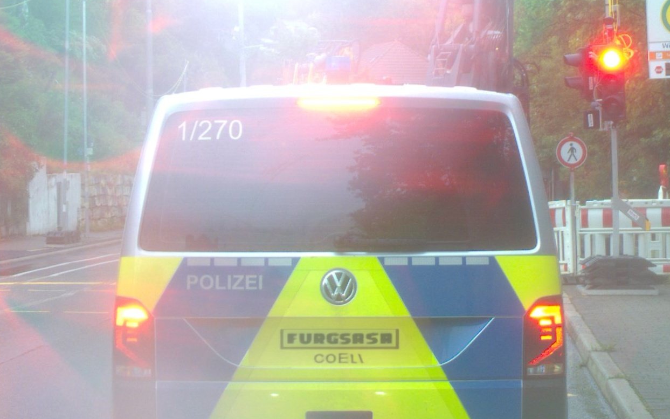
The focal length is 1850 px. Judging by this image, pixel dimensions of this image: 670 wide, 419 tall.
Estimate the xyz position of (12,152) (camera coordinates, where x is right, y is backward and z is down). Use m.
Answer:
(-7.55, -43.25, -1.32)

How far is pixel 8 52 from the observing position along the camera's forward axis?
144 ft

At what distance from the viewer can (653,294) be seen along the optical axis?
2209 cm

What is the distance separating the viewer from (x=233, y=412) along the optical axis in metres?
6.99

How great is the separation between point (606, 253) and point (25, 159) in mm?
22098

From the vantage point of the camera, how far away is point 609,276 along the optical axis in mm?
22232

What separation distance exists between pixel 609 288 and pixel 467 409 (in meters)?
15.5

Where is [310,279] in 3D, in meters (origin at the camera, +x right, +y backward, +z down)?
(-0.09, -6.98, 0.26)

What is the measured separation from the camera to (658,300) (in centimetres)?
2133

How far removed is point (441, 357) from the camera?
7.03 m

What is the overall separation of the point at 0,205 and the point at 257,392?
118 feet

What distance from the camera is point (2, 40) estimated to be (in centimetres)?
4407

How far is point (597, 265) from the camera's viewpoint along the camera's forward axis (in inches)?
890

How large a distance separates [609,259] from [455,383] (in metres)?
16.0

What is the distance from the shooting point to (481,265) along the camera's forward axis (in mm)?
6998

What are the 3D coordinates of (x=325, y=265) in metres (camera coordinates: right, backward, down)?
(-0.04, -6.98, 0.21)

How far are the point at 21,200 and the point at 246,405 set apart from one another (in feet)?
124

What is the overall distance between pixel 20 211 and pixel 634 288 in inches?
965
